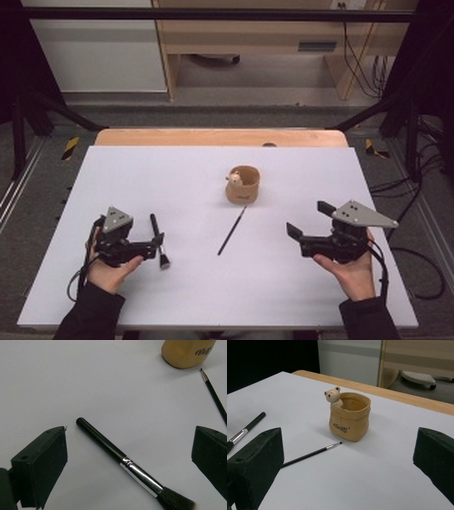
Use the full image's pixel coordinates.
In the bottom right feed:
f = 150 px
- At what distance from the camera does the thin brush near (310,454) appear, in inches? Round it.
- About 12 in.
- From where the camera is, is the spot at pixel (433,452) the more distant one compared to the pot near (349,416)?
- No
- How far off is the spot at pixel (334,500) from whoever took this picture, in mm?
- Roughly 227 mm.
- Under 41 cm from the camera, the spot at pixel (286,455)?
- Yes
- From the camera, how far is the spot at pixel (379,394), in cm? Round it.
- Looks like 51 cm.
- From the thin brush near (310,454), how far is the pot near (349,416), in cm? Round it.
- Roughly 10 cm.
